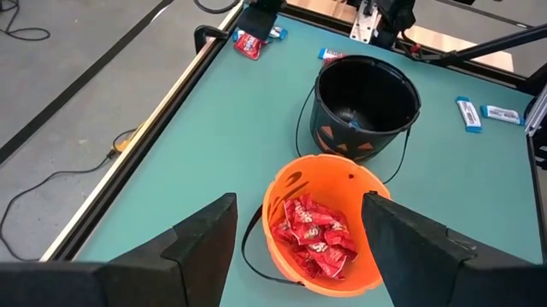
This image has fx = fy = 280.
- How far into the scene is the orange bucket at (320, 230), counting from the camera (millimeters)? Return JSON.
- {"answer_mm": 426}
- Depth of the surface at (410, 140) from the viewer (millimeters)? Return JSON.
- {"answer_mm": 582}
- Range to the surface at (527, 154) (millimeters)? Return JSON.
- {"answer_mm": 594}
